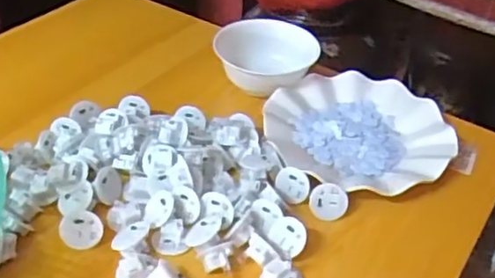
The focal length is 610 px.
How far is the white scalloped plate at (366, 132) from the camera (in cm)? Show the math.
Edges: (263, 112), (457, 155)
Physical size ~ 20.2 cm
Apparent size = sqrt((457 - 263)**2 + (155 - 112)**2) = 199 px
Distance from the camera = focal length * physical size / apparent size = 610 * 20.2 / 199 = 61.9 cm
